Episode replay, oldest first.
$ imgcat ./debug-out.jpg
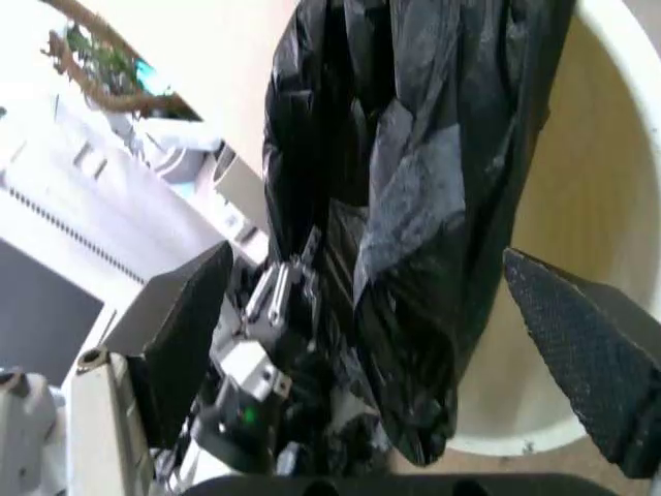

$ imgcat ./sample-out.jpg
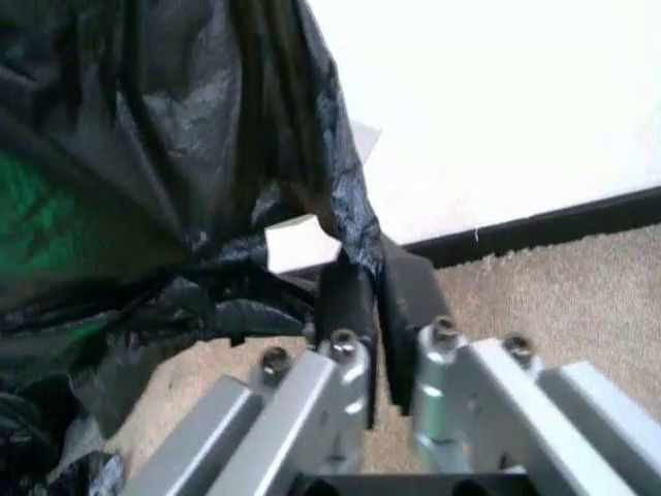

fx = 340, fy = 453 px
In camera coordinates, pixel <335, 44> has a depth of 43.9 cm.
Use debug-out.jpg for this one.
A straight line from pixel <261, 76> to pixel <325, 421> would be 65.5 cm long.
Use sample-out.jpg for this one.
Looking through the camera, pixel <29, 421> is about 65.8 cm away.
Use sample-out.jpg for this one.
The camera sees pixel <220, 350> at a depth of 73.3 cm.
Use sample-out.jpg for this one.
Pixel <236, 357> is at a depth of 68.9 cm.
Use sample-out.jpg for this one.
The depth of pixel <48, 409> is 68.7 cm.
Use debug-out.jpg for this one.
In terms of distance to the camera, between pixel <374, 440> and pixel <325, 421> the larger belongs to pixel <325, 421>.
